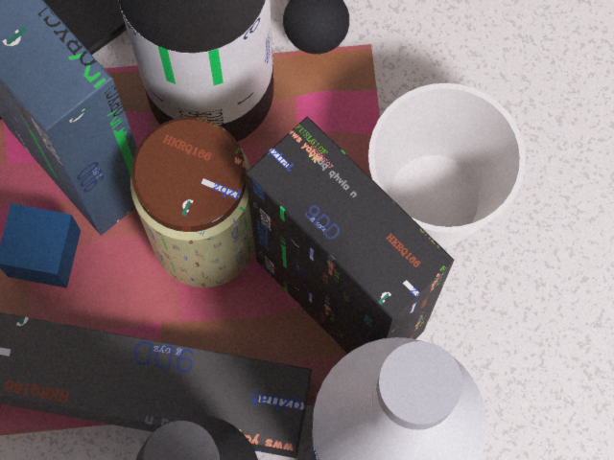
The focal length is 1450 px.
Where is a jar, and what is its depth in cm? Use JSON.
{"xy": [194, 200], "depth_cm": 71.1}
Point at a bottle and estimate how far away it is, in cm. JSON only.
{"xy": [398, 405], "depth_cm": 51.8}
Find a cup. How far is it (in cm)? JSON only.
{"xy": [448, 158], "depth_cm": 85.3}
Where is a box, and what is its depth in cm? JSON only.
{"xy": [65, 111], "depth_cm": 66.4}
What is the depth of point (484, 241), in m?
0.847
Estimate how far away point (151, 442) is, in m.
0.587
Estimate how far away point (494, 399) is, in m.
0.823
